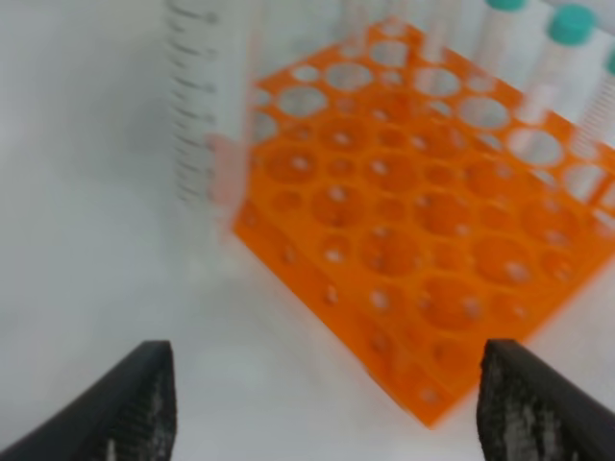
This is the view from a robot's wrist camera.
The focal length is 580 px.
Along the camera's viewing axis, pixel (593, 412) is 8.9 centimeters out.
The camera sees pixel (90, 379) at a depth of 28.9 centimeters.
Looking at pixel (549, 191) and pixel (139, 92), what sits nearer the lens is pixel (549, 191).
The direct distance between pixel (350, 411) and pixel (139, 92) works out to 27.4 centimeters.
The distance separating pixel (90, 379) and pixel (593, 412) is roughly 25.4 centimeters.
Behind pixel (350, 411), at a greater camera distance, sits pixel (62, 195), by 7.2 centimeters.
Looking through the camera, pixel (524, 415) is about 9.9 centimeters away.
